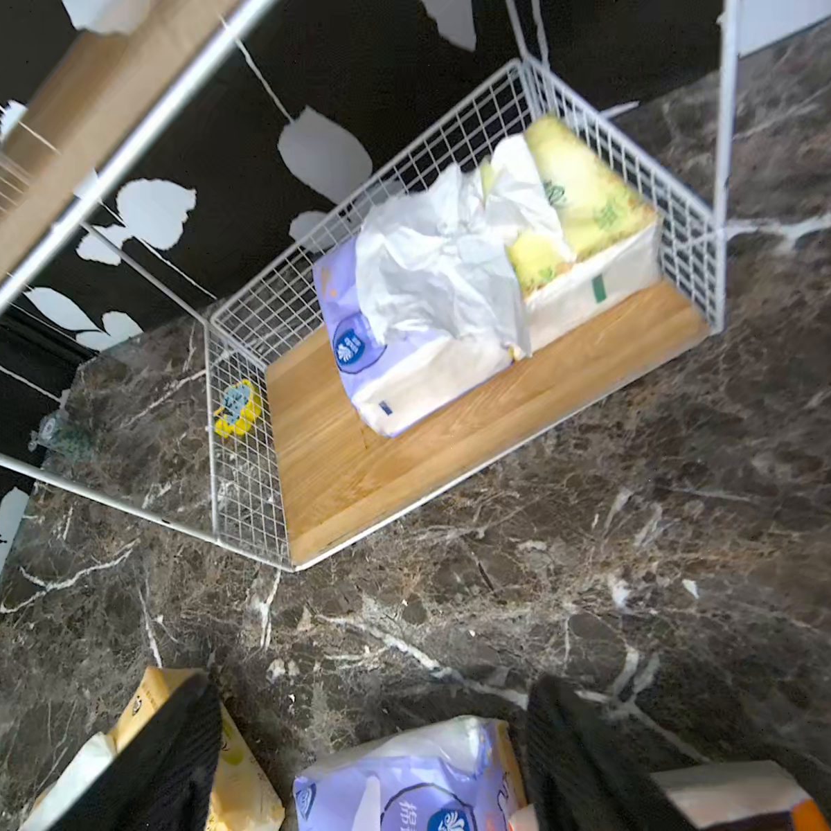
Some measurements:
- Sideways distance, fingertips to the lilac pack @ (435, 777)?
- right: 3.0 cm
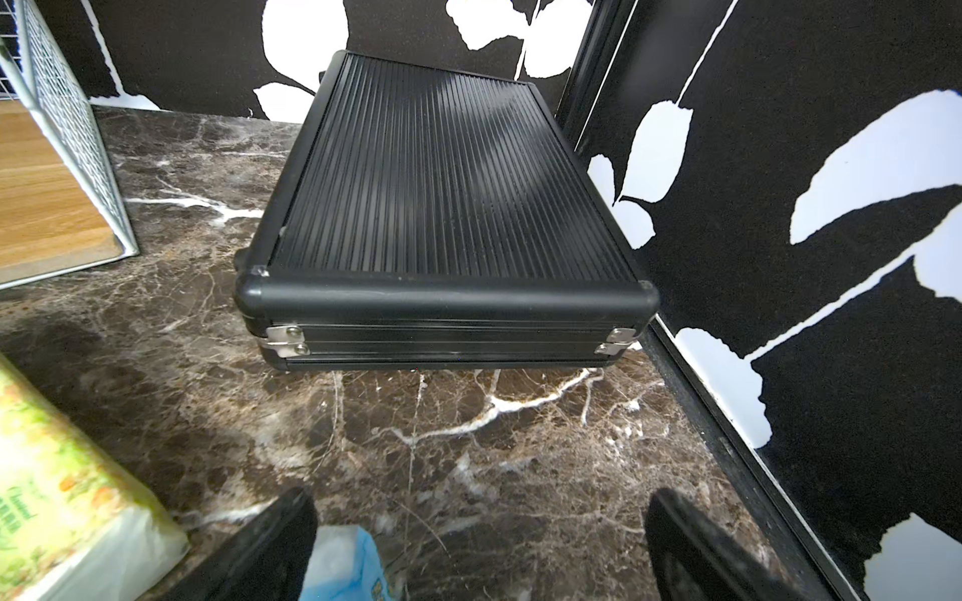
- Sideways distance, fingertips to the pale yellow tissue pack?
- left: 11.5 cm
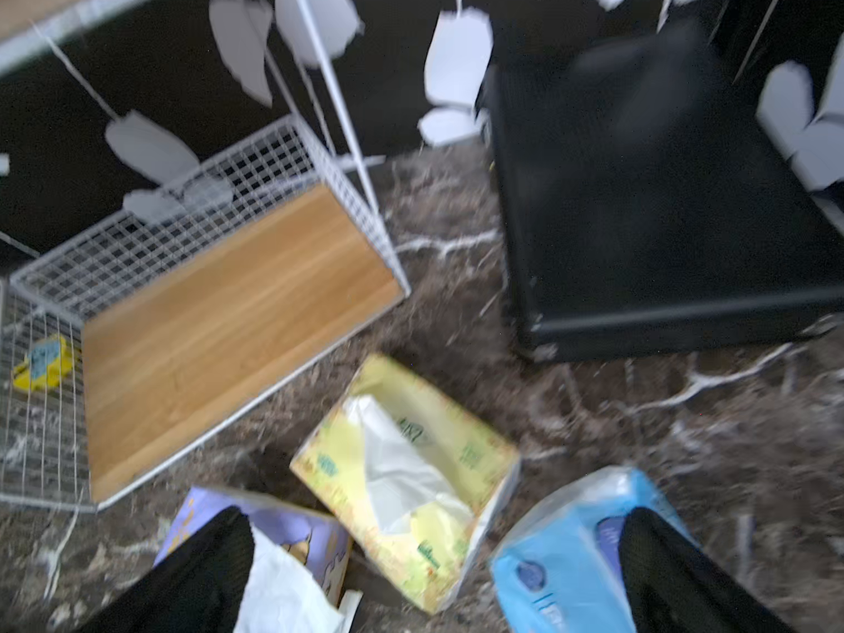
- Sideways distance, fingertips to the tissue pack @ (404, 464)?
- left: 1.7 cm
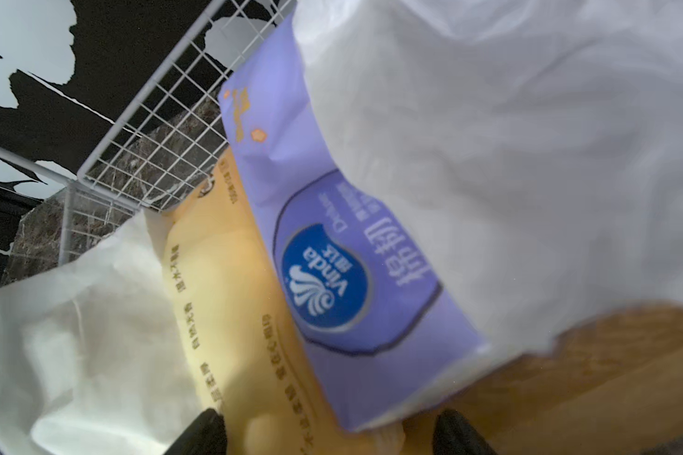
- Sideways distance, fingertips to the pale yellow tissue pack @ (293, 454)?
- left: 0.8 cm
